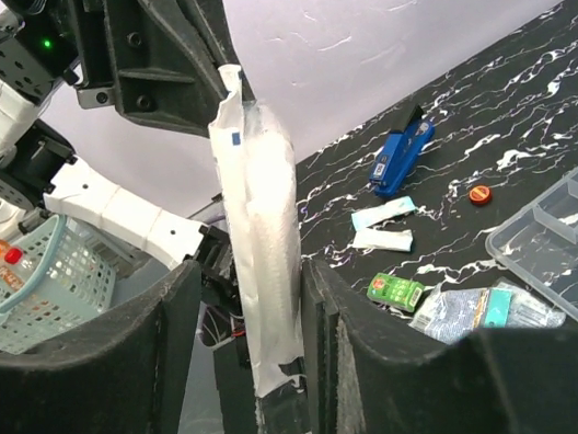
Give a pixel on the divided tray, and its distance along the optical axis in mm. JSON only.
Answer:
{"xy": [568, 225], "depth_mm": 474}

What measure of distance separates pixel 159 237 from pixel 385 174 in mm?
329

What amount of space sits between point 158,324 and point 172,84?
0.476 feet

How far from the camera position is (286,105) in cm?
78.2

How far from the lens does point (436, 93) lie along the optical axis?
744 mm

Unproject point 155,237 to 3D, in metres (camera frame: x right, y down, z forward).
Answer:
(-0.164, 0.025, 0.526)

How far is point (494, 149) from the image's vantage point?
60.1 centimetres

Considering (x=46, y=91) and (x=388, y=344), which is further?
(x=46, y=91)

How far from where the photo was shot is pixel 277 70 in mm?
740

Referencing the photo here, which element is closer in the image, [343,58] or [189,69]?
[189,69]

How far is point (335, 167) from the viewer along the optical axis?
758 mm

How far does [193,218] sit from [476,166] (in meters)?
0.55

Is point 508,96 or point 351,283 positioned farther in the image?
point 508,96

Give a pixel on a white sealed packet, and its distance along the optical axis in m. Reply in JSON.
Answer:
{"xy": [261, 236], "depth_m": 0.132}

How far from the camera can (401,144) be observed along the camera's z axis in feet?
2.12

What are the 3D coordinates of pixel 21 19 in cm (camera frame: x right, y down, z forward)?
(-17.9, -13.2, 27.9)

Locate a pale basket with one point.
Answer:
(22, 280)

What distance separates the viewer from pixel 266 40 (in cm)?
70.6

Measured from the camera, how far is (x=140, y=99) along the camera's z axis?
8.32 inches

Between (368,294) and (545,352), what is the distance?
51.2 cm
